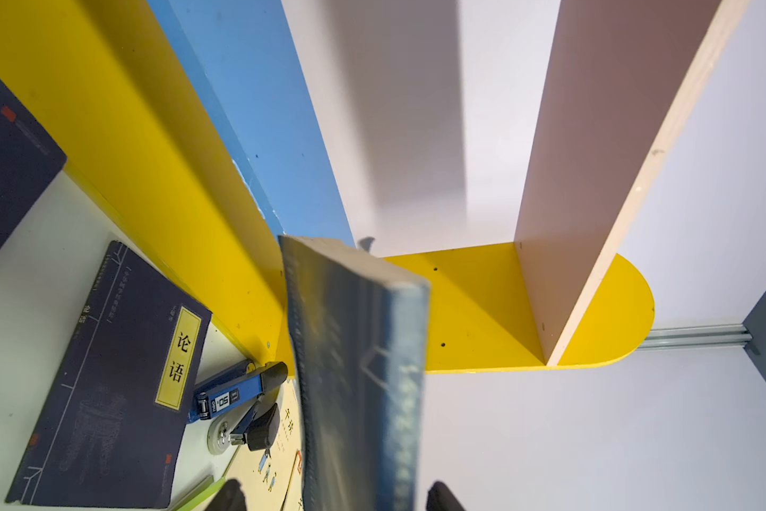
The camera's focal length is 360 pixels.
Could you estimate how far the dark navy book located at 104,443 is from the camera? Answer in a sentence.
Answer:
The dark navy book located at 104,443 is at a depth of 283mm.
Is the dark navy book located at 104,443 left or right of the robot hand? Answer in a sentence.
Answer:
To grasp the dark navy book located at 104,443, the jaws have to slide left.
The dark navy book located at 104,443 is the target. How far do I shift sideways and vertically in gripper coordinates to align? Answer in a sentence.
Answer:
In the end effector's frame, pointing the fingers straight at the dark navy book located at 104,443 calls for a shift of 183mm to the left and 140mm down.
